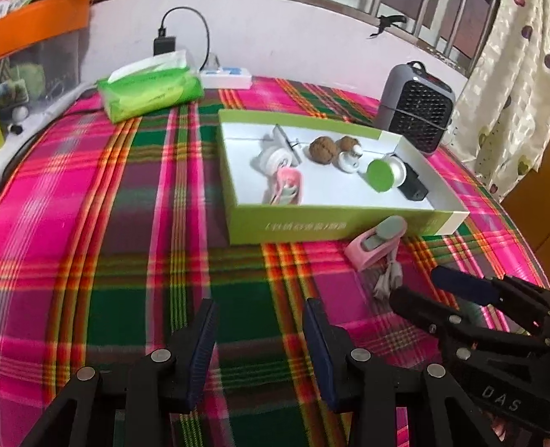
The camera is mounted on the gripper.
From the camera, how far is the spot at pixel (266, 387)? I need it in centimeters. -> 11.3
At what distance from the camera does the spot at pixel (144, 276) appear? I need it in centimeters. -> 14.1
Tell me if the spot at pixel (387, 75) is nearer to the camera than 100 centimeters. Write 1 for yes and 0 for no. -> 1
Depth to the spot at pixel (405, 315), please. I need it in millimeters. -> 134
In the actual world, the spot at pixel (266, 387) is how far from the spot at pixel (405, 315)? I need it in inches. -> 3.5
